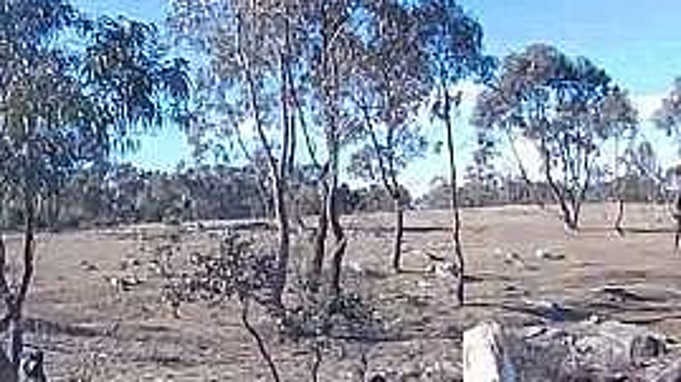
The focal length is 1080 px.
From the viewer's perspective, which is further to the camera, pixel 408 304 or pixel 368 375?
pixel 408 304

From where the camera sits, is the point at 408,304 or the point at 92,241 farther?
the point at 92,241

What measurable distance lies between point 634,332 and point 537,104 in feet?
98.8

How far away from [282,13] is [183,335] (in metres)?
6.36

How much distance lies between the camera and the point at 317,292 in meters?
15.9

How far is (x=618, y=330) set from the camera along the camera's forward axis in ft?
61.1

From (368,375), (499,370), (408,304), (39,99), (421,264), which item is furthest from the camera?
(421,264)

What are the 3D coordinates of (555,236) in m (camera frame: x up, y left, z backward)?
(-1.98, -9.11, -47.17)

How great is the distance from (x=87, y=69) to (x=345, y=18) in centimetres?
940

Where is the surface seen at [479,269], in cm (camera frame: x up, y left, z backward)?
(-235, -410, -3262)

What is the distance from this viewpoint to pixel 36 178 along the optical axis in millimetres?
12838

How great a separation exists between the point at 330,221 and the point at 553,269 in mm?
13320

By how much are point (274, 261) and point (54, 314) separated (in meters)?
8.78

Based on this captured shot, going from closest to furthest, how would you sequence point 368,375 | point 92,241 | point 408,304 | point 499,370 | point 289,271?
point 499,370
point 368,375
point 289,271
point 408,304
point 92,241

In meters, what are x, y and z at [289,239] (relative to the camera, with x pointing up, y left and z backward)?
(-0.89, 0.95, -19.89)

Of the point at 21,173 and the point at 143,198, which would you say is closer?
the point at 21,173

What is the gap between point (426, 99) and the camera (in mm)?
27535

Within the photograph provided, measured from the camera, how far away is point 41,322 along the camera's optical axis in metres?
19.8

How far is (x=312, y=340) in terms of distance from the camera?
49.9ft

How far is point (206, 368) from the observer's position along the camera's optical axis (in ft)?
53.2

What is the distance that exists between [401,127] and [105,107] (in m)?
15.4

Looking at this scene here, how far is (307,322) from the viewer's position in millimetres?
15499

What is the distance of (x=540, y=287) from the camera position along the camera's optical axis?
28.8 metres
